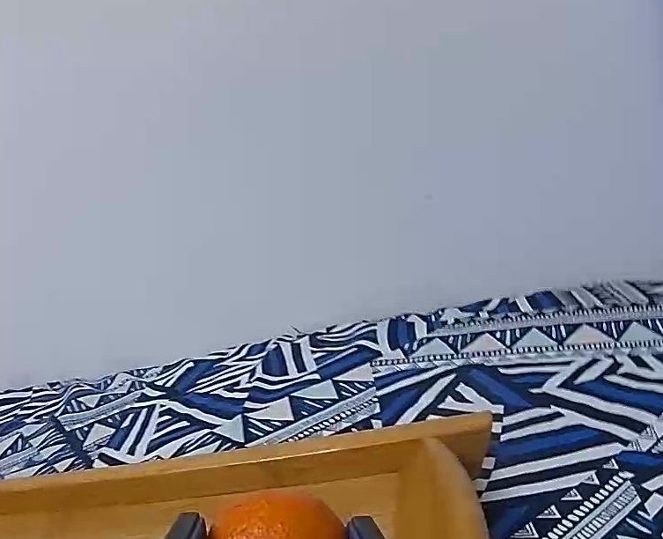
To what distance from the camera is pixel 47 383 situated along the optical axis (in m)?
0.588

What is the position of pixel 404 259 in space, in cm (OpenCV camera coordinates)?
(5.8, -0.9, 52.4)

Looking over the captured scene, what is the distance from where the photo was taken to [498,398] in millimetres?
334

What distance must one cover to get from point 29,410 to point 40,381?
101 millimetres

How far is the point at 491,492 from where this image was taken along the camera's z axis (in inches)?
10.22

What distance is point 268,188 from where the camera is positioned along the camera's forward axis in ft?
1.683

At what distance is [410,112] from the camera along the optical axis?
0.486 meters

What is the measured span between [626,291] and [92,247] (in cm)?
43.1

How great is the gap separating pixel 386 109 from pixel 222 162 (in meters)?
0.134

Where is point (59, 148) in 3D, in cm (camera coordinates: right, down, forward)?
(-22.4, -10.7, 51.2)

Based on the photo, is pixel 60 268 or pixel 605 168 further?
pixel 60 268

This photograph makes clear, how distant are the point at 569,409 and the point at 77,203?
1.370 feet

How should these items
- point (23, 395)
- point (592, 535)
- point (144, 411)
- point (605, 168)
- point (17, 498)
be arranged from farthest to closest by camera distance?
point (23, 395) → point (605, 168) → point (144, 411) → point (17, 498) → point (592, 535)

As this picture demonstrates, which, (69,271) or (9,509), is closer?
(9,509)

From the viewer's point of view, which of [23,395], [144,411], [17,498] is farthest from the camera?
[23,395]

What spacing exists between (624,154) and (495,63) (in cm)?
12.5

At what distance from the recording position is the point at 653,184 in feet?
1.597

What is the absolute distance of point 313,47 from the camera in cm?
47.5

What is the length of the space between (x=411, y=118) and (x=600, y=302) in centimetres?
19.3

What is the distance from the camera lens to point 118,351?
0.571 metres

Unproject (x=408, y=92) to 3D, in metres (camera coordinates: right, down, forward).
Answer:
(0.058, -0.134, 0.481)

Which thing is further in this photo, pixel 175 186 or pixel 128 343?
pixel 128 343

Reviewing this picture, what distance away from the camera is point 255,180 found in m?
0.512
